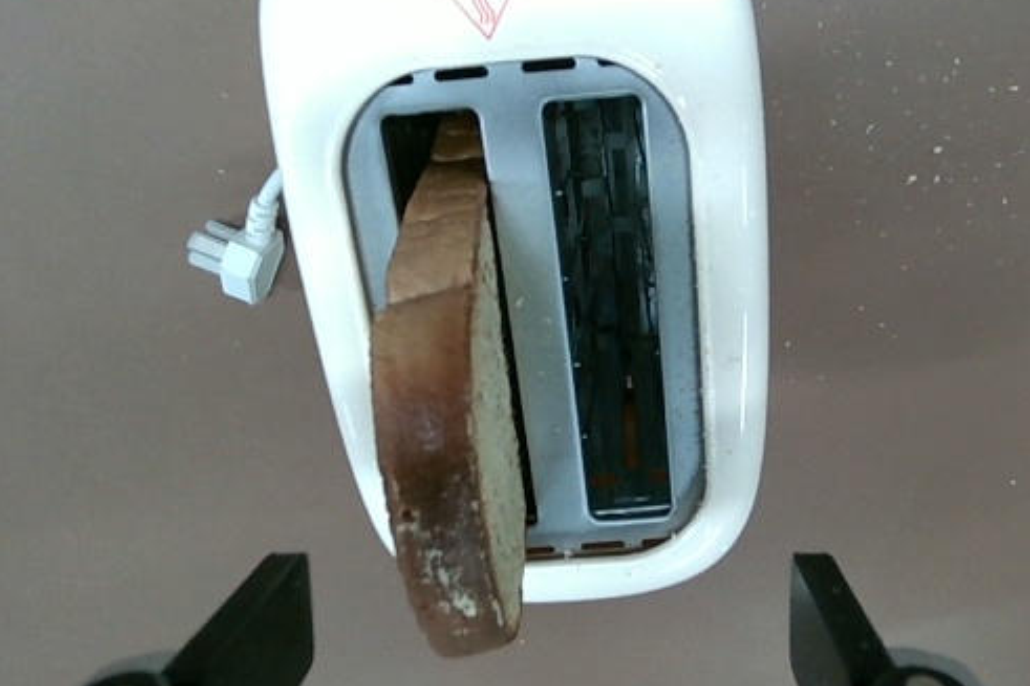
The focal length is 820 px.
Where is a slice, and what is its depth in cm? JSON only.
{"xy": [441, 368], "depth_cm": 15.9}
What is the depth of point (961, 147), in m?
0.369
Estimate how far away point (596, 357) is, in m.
0.242
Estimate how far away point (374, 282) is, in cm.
22.1
